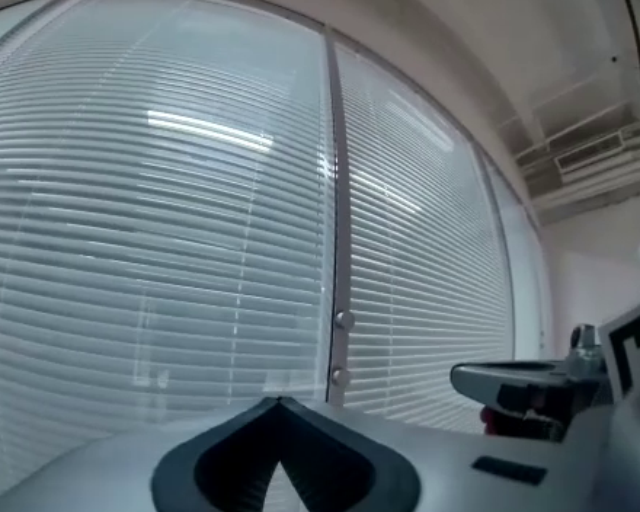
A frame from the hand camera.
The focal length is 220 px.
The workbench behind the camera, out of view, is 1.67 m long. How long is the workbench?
The workbench is 1.67 m long.

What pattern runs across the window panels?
They have a pattern of thin, parallel horizontal lines.

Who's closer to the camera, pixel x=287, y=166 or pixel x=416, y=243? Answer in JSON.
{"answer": "pixel x=287, y=166"}

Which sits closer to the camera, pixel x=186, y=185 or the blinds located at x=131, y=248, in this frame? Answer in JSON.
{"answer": "blinds located at x=131, y=248"}

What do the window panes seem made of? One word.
Glass

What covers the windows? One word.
Blinds

